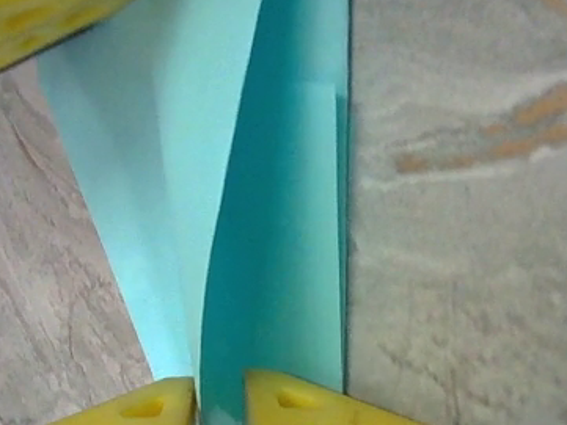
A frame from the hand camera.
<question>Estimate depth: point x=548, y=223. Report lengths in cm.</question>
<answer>The depth is 6.6 centimeters.</answer>
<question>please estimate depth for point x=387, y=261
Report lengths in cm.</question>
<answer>Somewhere near 8.2 centimeters.</answer>
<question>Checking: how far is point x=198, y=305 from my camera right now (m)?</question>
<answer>Estimated at 0.104 meters.</answer>
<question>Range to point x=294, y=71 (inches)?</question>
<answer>3.3 inches from the camera.</answer>
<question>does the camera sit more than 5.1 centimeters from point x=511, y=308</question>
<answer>yes</answer>
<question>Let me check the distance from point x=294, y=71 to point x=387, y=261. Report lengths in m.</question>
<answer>Roughly 0.028 meters.</answer>
